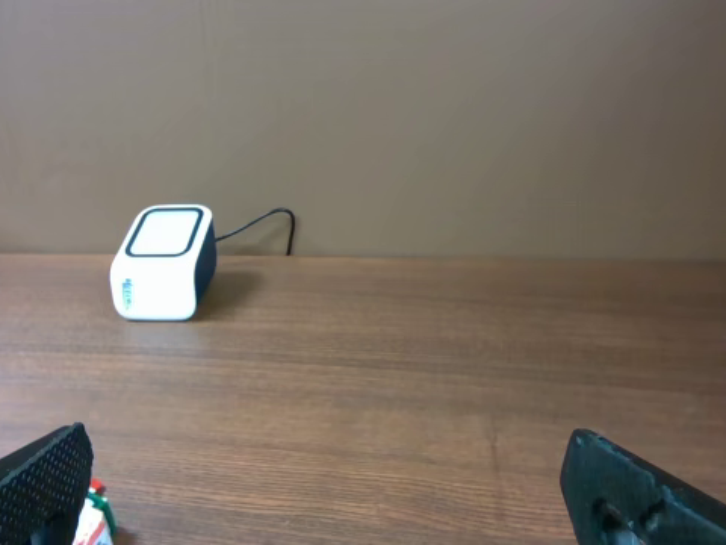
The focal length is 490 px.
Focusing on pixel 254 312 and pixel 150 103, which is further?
pixel 150 103

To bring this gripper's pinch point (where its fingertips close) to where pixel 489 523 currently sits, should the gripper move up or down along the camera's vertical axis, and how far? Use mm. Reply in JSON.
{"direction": "down", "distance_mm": 111}

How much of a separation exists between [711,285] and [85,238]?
2.530ft

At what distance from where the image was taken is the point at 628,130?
54.8cm

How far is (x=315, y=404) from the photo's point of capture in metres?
0.381

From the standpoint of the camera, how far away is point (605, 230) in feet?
1.977

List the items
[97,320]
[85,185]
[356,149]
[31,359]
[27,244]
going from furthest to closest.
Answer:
1. [27,244]
2. [85,185]
3. [356,149]
4. [97,320]
5. [31,359]

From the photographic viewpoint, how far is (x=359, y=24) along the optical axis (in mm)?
517

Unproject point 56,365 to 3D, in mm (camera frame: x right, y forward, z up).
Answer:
(-279, 425, -85)

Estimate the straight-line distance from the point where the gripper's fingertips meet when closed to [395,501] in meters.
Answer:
0.234

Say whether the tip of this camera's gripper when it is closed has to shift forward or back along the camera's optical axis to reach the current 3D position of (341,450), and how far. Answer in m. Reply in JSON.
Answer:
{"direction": "forward", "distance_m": 0.245}

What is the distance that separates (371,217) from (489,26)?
0.795ft

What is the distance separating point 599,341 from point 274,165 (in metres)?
0.398

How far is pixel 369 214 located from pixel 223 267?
0.644 ft

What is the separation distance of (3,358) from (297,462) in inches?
12.41

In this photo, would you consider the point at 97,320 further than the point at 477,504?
Yes

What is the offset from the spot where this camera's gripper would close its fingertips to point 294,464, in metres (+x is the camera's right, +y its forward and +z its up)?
(-0.039, 0.233, -0.094)

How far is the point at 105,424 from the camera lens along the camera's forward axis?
0.358 meters

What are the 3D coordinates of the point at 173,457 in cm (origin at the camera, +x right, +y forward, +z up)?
(-13.2, 33.1, -12.9)

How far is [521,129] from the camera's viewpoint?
0.555 metres

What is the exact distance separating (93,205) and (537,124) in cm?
56.5

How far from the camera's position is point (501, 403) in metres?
0.384

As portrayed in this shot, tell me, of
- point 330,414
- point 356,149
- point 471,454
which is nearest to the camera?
point 471,454

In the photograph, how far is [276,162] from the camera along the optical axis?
591mm

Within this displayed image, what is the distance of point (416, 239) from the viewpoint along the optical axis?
0.624m

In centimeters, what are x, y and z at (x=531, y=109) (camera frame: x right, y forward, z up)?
(18.1, 54.5, 17.7)

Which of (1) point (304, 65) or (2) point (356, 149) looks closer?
(1) point (304, 65)
